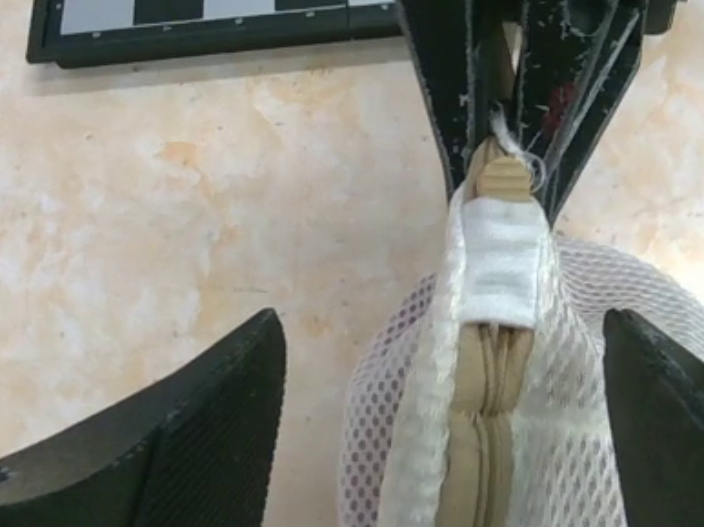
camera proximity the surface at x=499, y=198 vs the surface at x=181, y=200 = the surface at x=499, y=198
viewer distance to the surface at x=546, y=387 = 0.150m
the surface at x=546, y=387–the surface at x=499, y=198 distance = 0.038m
